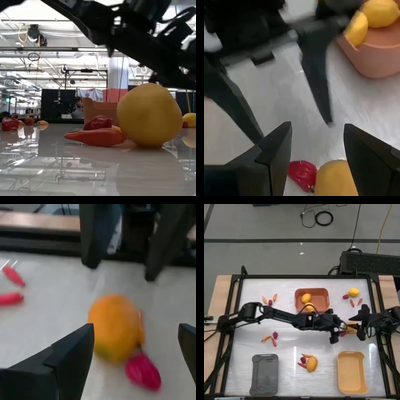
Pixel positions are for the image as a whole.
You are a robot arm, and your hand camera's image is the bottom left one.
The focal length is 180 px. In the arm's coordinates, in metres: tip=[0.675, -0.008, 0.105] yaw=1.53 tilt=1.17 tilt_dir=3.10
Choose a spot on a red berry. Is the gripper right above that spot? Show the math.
Red berry: pixel (143, 370)
Spot straight below the gripper: (130, 389)
Error right in the picture ≈ 0.012 m
Error up in the picture ≈ 0.010 m
Picture right, in the arm's axes = (cos(yaw), sin(yaw)) = (cos(1.53), sin(1.53)) = (0.041, 0.999)
Picture up, in the arm's axes = (-sin(yaw), cos(yaw)) = (-0.999, 0.041)
Move = error right × picture right + error up × picture up = 0.012 × (0.041, 0.999) + 0.010 × (-0.999, 0.041) = (-0.009, 0.012) m
New position = tip + move = (0.675, -0.008) + (-0.009, 0.012) = (0.666, 0.004) m
Length of the move = √((-0.009)² + 0.012²) = 0.015 m
Lined up (within 0.02 m)? 0.015 < 0.02, so yes
